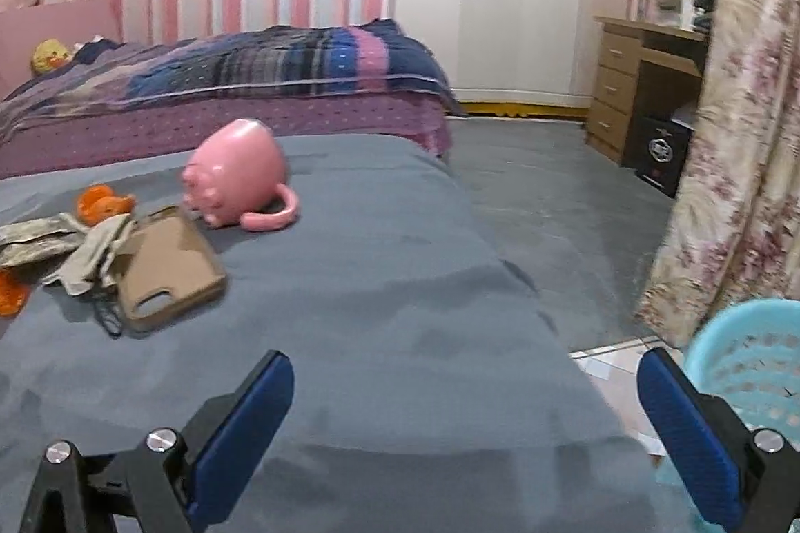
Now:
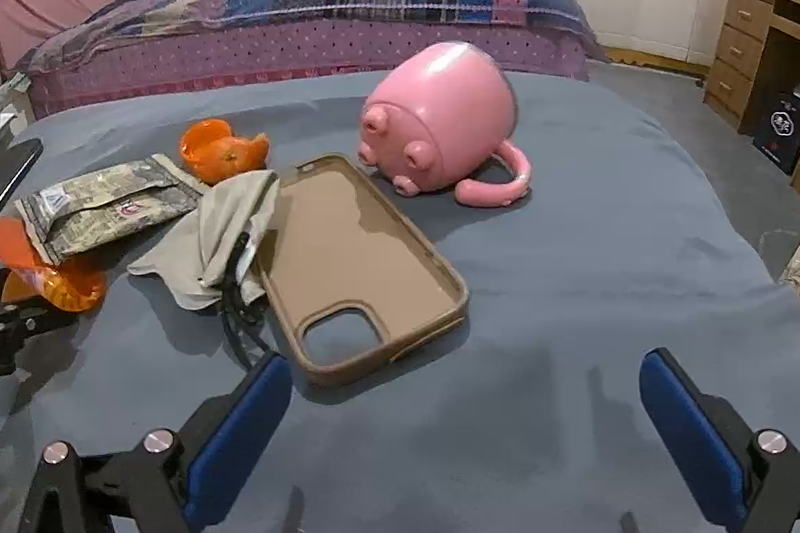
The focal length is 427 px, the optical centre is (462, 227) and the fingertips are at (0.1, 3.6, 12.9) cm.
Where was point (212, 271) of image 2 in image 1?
[86, 270]
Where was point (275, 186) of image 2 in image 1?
[130, 224]
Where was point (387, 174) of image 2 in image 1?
[203, 215]
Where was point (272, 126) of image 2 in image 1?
[139, 189]
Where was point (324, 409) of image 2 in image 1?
[137, 341]
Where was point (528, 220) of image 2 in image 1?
[291, 236]
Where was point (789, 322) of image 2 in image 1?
[479, 290]
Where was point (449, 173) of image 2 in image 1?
[236, 209]
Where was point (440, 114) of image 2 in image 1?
[227, 169]
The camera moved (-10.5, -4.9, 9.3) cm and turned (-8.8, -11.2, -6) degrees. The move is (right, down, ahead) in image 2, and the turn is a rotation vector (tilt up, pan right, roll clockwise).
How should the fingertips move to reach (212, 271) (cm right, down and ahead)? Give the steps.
Same point in image 1: (86, 270)
Lens distortion: large, but it has little effect on this depth
Corrected for the turn = (86, 270) rotated by (8.8, 11.2, 6) degrees = (214, 172)
Shift in y = 172 − 271 = -99 px
Pixels from centre = 172 − 227 = -55 px
Depth = (focal length × move down − pixels from centre × move ahead) / shift = (427 × (-4.9) − (-55) × 9.3) / (-99) = (-2092.3 − (-511.5)) / (-99) = -1580.8 / (-99) = 16.0 cm
Right of the camera ≈ -10.8 cm
Down from the camera ≈ 1.9 cm
From the fingertips = (right, down, depth) − fingertips = (-10.8, 1.9, 16.0) − (0.1, 3.6, 12.9) = (-10.9, -1.7, 3.1) cm
Would closing now pinch that exact spot? no
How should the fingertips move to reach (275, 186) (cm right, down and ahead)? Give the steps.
Same point in image 1: (130, 224)
Lens distortion: too large to triangulate
Depth by eye ≈ 20.3 cm
Right of the camera ≈ -9.6 cm
Down from the camera ≈ -2.1 cm
From the fingertips = (right, down, depth) − fingertips = (-9.6, -2.1, 20.3) − (0.1, 3.6, 12.9) = (-9.7, -5.7, 7.4) cm
Would closing now pinch that exact spot? no
